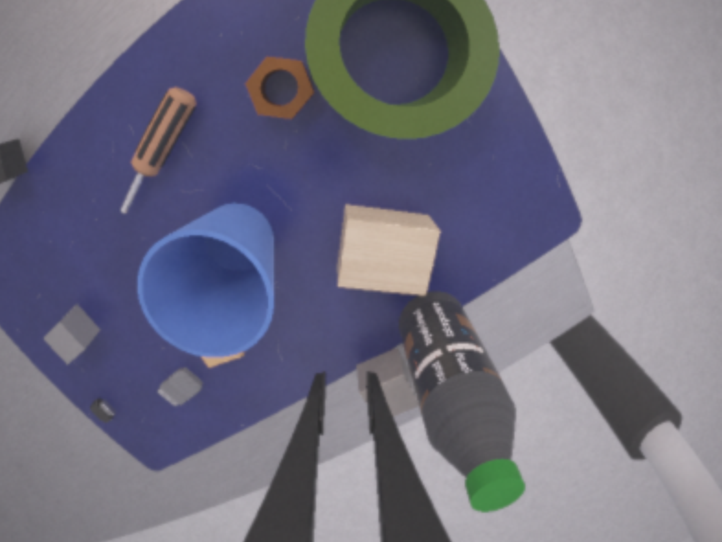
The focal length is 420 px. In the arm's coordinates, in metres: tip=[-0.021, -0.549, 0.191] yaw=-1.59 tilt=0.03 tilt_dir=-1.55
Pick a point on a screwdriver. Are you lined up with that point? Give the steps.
Screwdriver: pixel (160, 136)
Spot straight below the gripper: (337, 218)
Gap right in the picture ~ -0.117 m
Gap up in the picture ~ 0.069 m
Picture right, in the arm's axes = (cos(yaw), sin(yaw)) = (cos(-1.59), sin(-1.59)) = (-0.019, -1.000)
Picture up, in the arm's axes = (-sin(yaw), cos(yaw)) = (1.000, -0.019)
Move = gap right * picture right + gap up * picture up = -0.117 * (-0.019, -1.000) + 0.069 * (1.000, -0.019) = (0.071, 0.116) m
Target = tip + move = (-0.021, -0.549) + (0.071, 0.116) = (0.050, -0.433) m
Length of the move = sqrt(0.071**2 + 0.116**2) = 0.136 m
Lined up (within 0.02 m)? 0.136 >= 0.02, so no
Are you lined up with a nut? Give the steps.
Nut: pixel (258, 87)
Spot straight below the gripper: (337, 218)
Gap right in the picture ~ -0.050 m
Gap up in the picture ~ 0.096 m
Picture right, in the arm's axes = (cos(yaw), sin(yaw)) = (cos(-1.59), sin(-1.59)) = (-0.019, -1.000)
Picture up, in the arm's axes = (-sin(yaw), cos(yaw)) = (1.000, -0.019)
Move = gap right * picture right + gap up * picture up = -0.050 * (-0.019, -1.000) + 0.096 * (1.000, -0.019) = (0.097, 0.048) m
Target = tip + move = (-0.021, -0.549) + (0.097, 0.048) = (0.076, -0.501) m
Length of the move = sqrt(0.097**2 + 0.048**2) = 0.108 m
Lined up (within 0.02 m)? 0.108 >= 0.02, so no
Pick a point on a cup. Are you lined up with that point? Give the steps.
Cup: pixel (212, 282)
Spot straight below the gripper: (337, 218)
Gap right in the picture ~ -0.091 m
Gap up in the picture ~ -0.037 m
Picture right, in the arm's axes = (cos(yaw), sin(yaw)) = (cos(-1.59), sin(-1.59)) = (-0.019, -1.000)
Picture up, in the arm's axes = (-sin(yaw), cos(yaw)) = (1.000, -0.019)
Move = gap right * picture right + gap up * picture up = -0.091 * (-0.019, -1.000) + (-0.037) * (1.000, -0.019) = (-0.035, 0.092) m
Target = tip + move = (-0.021, -0.549) + (-0.035, 0.092) = (-0.056, -0.457) m
Length of the move = sqrt((-0.035)**2 + 0.092**2) = 0.098 m
Lined up (within 0.02 m)? 0.098 >= 0.02, so no
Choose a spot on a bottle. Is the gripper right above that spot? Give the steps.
Bottle: pixel (462, 399)
Spot straight below the gripper: (337, 218)
Gap right in the picture ~ 0.066 m
Gap up in the picture ~ -0.065 m
Picture right, in the arm's axes = (cos(yaw), sin(yaw)) = (cos(-1.59), sin(-1.59)) = (-0.019, -1.000)
Picture up, in the arm's axes = (-sin(yaw), cos(yaw)) = (1.000, -0.019)
Move = gap right * picture right + gap up * picture up = 0.066 * (-0.019, -1.000) + (-0.065) * (1.000, -0.019) = (-0.066, -0.065) m
Target = tip + move = (-0.021, -0.549) + (-0.066, -0.065) = (-0.087, -0.614) m
Length of the move = sqrt((-0.066)**2 + (-0.065)**2) = 0.093 m
Lined up (within 0.02 m)? 0.093 >= 0.02, so no
